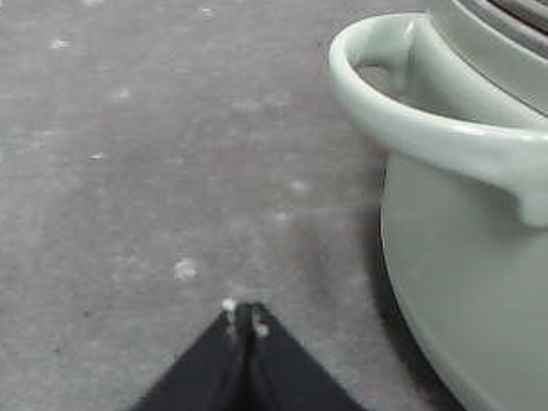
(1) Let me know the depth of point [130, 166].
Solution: Depth: 38.8 centimetres.
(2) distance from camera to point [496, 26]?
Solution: Maybe 19.1 centimetres.
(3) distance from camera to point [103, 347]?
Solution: Around 29.1 centimetres.
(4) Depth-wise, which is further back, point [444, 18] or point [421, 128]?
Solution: Point [444, 18] is deeper.
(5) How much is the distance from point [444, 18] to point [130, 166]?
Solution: They're about 20.9 centimetres apart.
